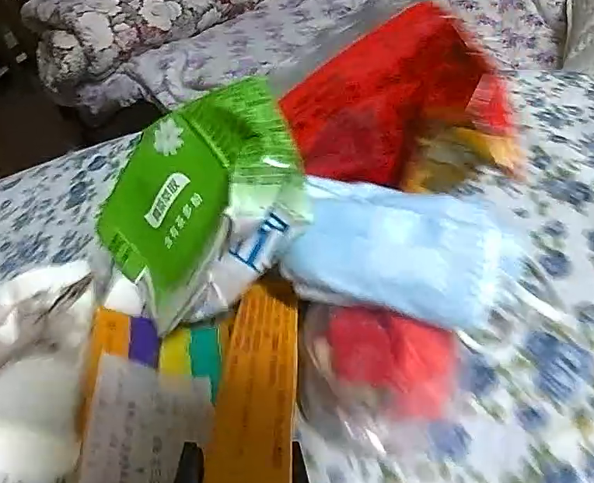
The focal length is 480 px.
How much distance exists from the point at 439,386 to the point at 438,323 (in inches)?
0.78

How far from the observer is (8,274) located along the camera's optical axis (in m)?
0.24

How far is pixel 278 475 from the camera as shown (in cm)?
9.3

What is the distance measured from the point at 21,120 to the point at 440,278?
2403mm

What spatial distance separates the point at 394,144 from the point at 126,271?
0.10 metres

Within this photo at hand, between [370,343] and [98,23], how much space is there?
3.648ft

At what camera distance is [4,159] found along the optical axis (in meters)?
1.41

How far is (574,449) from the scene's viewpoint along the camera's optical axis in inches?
4.65

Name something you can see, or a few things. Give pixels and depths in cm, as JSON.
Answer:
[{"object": "orange packet", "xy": [252, 414], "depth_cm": 10.9}]

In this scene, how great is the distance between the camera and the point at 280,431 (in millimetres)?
104

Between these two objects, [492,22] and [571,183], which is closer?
[571,183]

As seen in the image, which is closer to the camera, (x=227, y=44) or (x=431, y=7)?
(x=431, y=7)

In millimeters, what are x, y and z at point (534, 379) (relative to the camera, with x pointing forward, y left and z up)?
(138, -79, -41)

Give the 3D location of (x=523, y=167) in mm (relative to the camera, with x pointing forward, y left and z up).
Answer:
(213, -109, 40)

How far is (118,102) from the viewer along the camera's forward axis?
105.9 centimetres

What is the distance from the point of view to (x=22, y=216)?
11.37 inches

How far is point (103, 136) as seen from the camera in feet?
5.11

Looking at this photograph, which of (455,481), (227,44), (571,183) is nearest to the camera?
(455,481)
